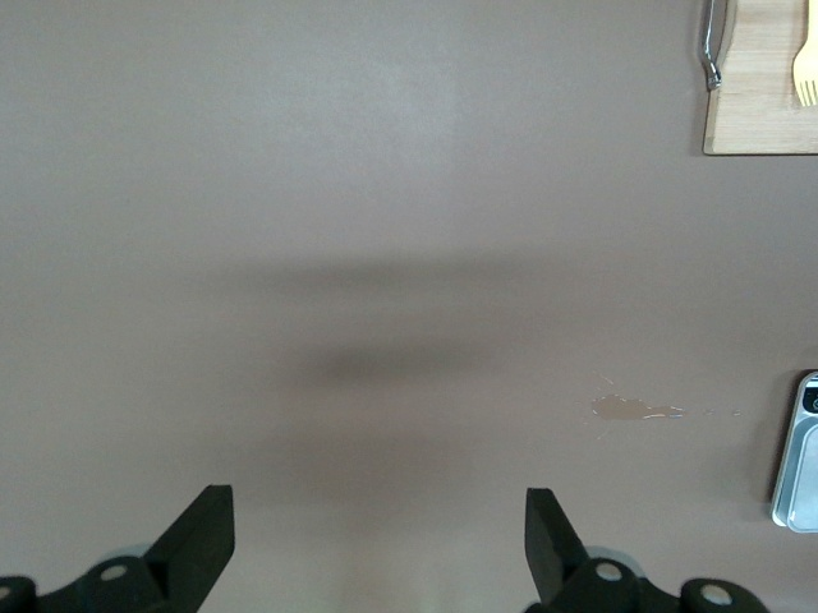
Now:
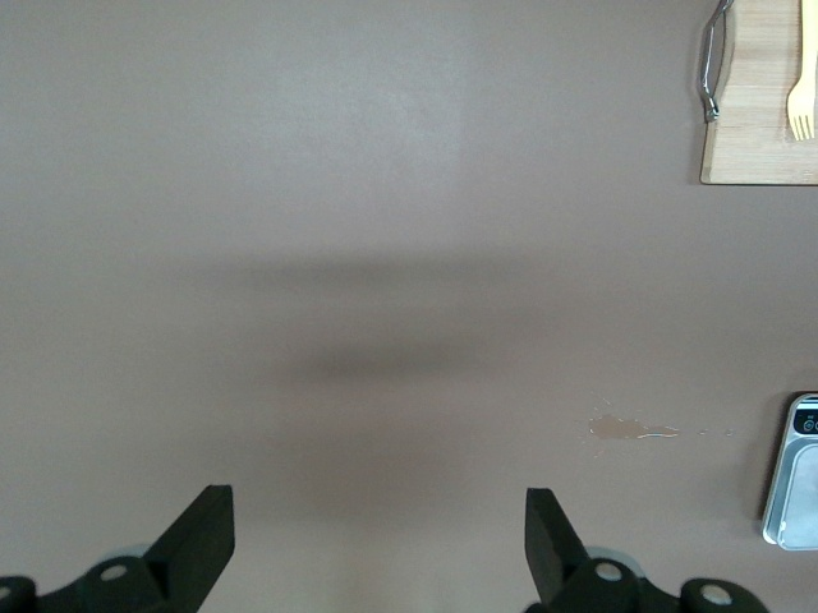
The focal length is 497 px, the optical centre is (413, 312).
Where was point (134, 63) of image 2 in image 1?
[122, 38]
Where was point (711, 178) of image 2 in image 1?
[713, 148]
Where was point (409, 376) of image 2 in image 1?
[407, 356]
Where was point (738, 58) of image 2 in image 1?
[741, 21]
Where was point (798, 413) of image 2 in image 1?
[807, 391]
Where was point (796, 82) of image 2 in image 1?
[802, 45]
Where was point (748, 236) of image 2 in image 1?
[753, 209]
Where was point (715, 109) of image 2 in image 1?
[717, 76]
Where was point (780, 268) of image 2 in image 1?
[787, 242]
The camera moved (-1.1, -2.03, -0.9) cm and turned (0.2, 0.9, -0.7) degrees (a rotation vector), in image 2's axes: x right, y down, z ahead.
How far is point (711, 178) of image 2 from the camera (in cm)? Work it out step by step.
In image 1: (713, 148)
Lens distortion: small
With the camera's turn undone = (713, 148) rotated by (-0.2, -0.9, 0.7) degrees = (704, 155)
Shift in y = 155 - 178 = -23 px
Pixels from centre = 155 - 312 = -157 px
Depth = (focal length × move down - pixels from centre × move ahead) / shift = (497 × (-2.03) - (-157) × (-0.9)) / (-23) = (-1008.91 - 141.3) / (-23) = -1150.21 / (-23) = 50.0 cm
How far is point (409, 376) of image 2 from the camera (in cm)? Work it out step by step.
In image 1: (407, 356)
Lens distortion: small
With the camera's turn undone = (407, 356) rotated by (-0.2, -0.9, 0.7) degrees = (399, 358)
Shift in y = 358 - 376 = -18 px
Pixels from centre = 358 - 312 = 46 px
Depth = (focal length × move down - pixels from centre × move ahead) / shift = (497 × (-2.03) - 46 × (-0.9)) / (-18) = (-1008.91 - (-41.4)) / (-18) = -967.51 / (-18) = 53.8 cm
